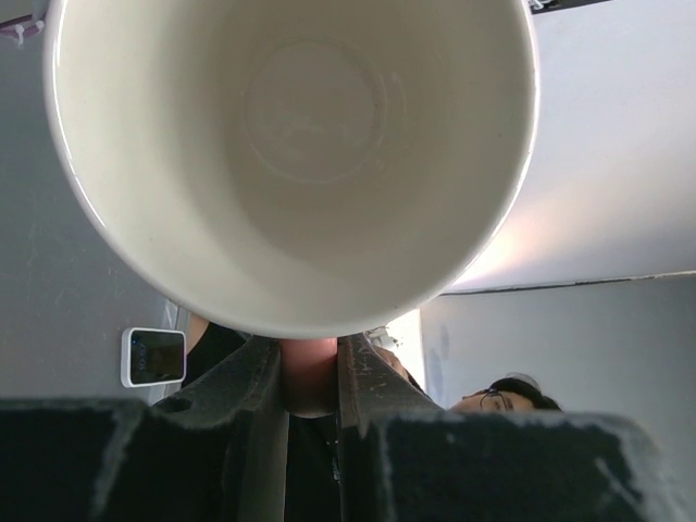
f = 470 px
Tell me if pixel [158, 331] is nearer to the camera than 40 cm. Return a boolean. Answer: False
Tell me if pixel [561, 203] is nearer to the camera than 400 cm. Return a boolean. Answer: True
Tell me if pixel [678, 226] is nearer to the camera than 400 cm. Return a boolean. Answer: True
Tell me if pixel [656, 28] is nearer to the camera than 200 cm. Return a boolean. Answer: True
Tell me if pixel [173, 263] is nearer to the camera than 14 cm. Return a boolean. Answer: True
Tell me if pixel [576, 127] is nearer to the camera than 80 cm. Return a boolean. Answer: False
